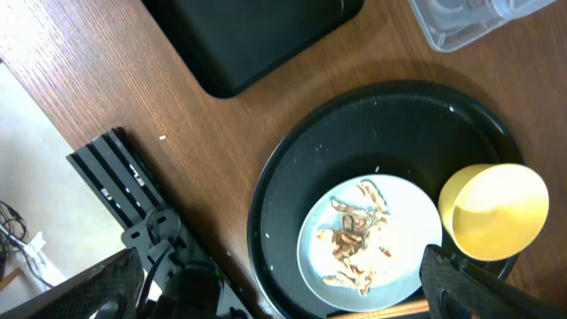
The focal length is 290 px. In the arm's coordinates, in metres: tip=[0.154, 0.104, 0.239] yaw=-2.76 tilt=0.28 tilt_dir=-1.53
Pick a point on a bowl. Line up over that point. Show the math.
Bowl: pixel (412, 209)
Going straight down, the gripper lands at: (264, 147)
Offset right in the picture ≈ 0.189 m
Offset up in the picture ≈ -0.081 m
Picture right, in the arm's axes = (cos(yaw), sin(yaw)) = (cos(-2.76), sin(-2.76)) = (-0.928, -0.372)
Picture up, in the arm's axes = (-sin(yaw), cos(yaw)) = (0.372, -0.928)
Move = offset right * picture right + offset up * picture up = 0.189 * (-0.928, -0.372) + (-0.081) * (0.372, -0.928) = (-0.206, 0.005) m
New position = tip + move = (0.154, 0.104) + (-0.206, 0.005) = (-0.052, 0.109) m
Distance to move = sqrt((-0.206)^2 + 0.005^2) = 0.206 m
Already lined up (within 0.02 m)? 0.206 >= 0.02, so no
